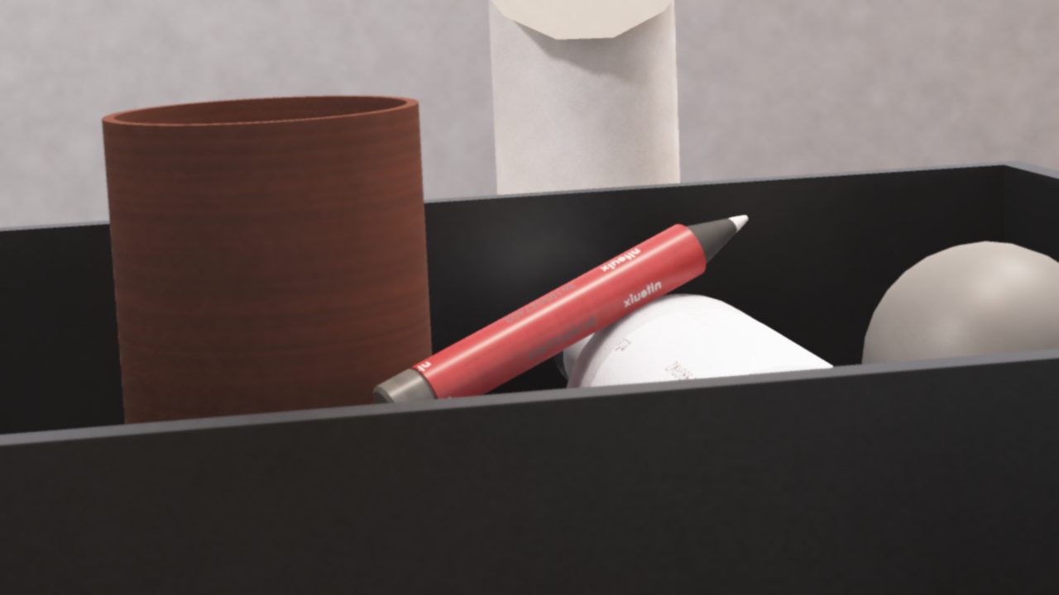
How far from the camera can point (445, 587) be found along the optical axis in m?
0.393

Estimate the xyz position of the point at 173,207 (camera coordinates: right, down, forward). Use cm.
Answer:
(-8.8, -2.2, 53.6)

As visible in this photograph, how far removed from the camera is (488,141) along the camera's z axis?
378.1 cm

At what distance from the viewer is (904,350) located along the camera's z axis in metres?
0.568

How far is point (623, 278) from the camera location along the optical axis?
55.0cm

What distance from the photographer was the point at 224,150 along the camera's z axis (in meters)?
0.530

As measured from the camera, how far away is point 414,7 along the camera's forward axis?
371.7cm

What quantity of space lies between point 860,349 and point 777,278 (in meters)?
0.037

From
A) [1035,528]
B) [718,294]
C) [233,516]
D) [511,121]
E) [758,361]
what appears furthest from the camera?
[511,121]

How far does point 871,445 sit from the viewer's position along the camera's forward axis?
40.3 cm

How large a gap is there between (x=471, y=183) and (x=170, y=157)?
3.256m

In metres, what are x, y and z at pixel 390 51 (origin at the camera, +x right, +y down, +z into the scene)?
(-0.238, -0.420, 3.720)

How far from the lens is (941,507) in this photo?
408 millimetres

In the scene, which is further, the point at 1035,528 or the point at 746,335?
the point at 746,335

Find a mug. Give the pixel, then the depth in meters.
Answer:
(265, 253), 0.534 meters

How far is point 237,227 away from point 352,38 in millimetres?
3206

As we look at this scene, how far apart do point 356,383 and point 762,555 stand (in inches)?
6.69

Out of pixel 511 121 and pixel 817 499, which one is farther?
pixel 511 121
